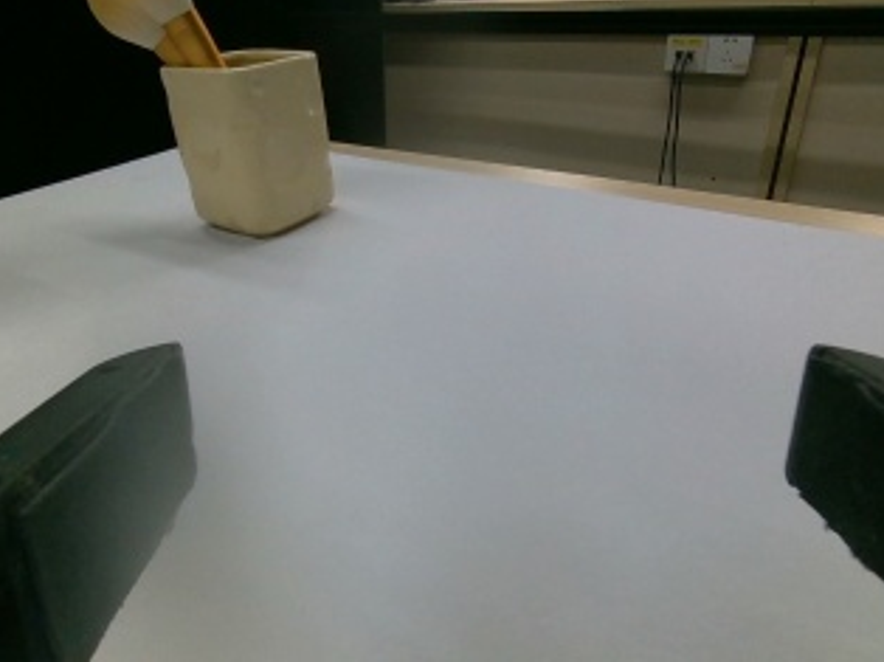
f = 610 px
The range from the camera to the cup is 37 centimetres.
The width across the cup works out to 10 centimetres.
